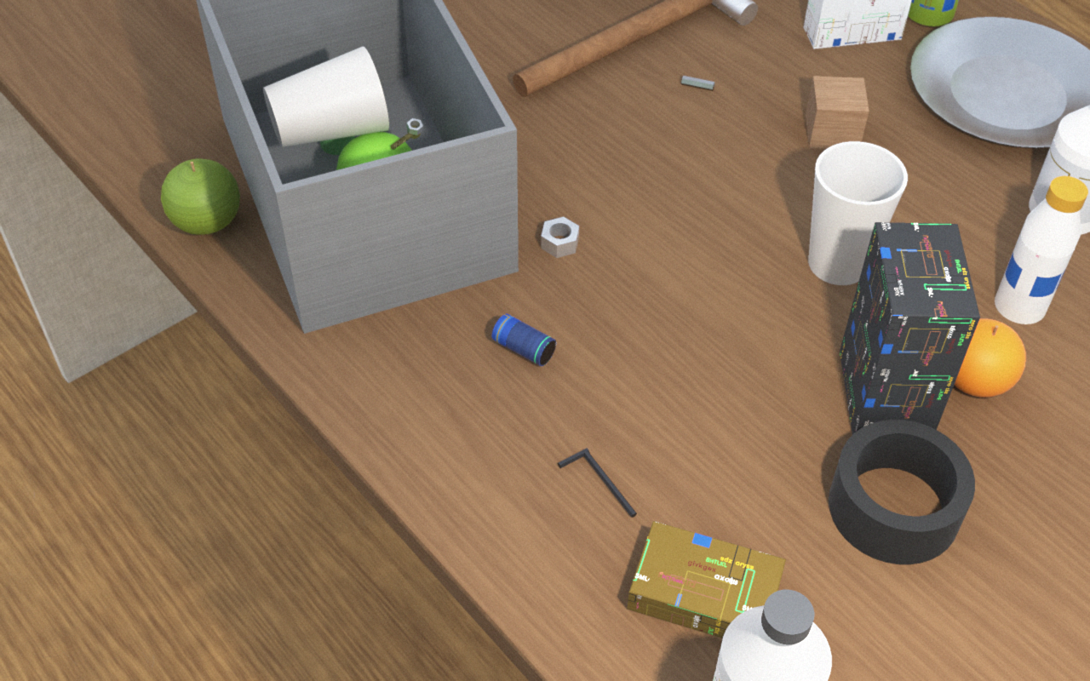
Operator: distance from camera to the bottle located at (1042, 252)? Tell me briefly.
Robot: Looks like 113.2 centimetres.
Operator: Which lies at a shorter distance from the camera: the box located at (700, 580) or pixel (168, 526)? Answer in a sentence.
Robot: I'd say the box located at (700, 580).
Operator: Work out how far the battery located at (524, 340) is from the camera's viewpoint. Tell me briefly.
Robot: Close to 115.2 centimetres.
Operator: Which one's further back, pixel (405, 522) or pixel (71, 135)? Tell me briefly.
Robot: Looks like pixel (71, 135).
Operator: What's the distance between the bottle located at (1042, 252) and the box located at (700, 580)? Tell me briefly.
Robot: Around 41.1 centimetres.
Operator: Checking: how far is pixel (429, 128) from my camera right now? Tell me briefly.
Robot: Approximately 135.1 centimetres.
